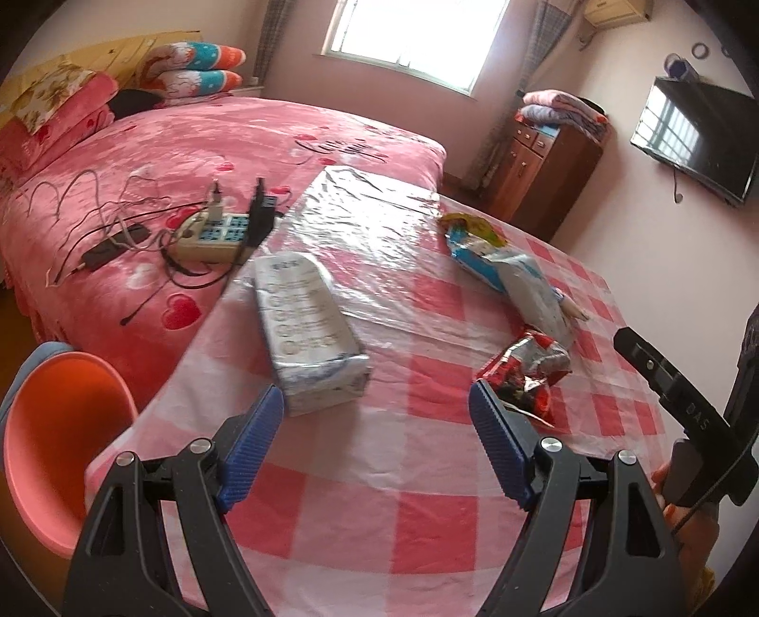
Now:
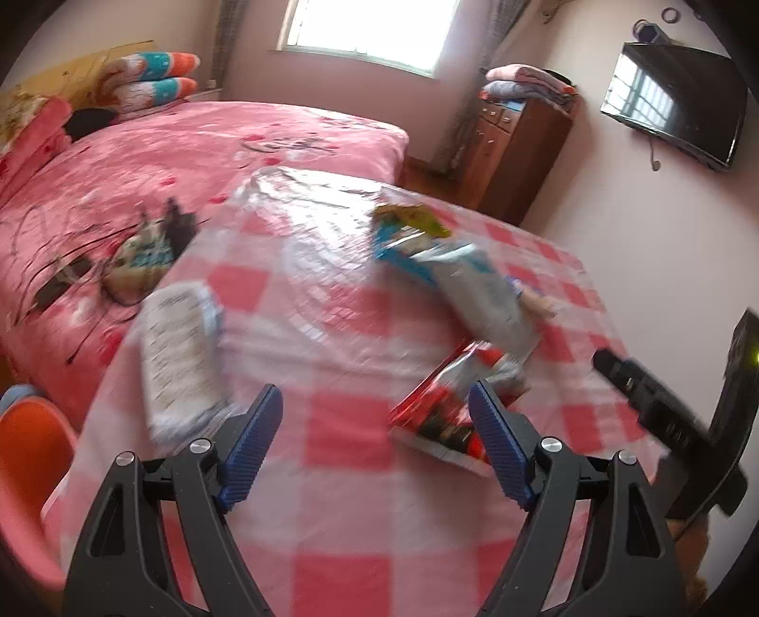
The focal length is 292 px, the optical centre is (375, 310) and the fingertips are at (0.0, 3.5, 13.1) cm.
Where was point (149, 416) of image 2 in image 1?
[276, 361]
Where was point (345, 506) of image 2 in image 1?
[441, 451]
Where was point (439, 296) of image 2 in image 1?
[501, 292]
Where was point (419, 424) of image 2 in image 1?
[497, 386]
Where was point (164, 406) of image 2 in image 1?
[292, 353]
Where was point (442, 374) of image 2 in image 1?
[510, 350]
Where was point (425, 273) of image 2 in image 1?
[493, 272]
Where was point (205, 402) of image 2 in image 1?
[334, 351]
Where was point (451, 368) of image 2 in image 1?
[517, 347]
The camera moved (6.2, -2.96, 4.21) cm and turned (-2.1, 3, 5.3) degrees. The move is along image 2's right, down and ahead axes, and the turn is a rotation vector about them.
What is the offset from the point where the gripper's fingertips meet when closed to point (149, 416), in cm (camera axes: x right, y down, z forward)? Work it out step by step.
In image 1: (276, 361)
Lens distortion: too large to triangulate
Depth by eye ~ 11.9 cm
Right of the camera ~ -12.7 cm
Down from the camera ~ 5.9 cm
From the fingertips = (right, down, depth) - fingertips = (-12.7, 5.9, 11.9) - (0.0, 3.5, 13.1) = (-12.7, 2.4, -1.2) cm
Would closing now pinch that exact spot? no
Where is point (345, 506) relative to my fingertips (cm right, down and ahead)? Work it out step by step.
In image 1: (441, 451)
Lens distortion: too large to triangulate
Depth by eye ~ 14.2 cm
Right of the camera ~ -1.8 cm
Down from the camera ~ 11.4 cm
From the fingertips = (right, down, depth) - fingertips = (-1.8, 11.4, 14.2) - (0.0, 3.5, 13.1) = (-1.8, 7.9, 1.1) cm
Would closing now pinch that exact spot? no
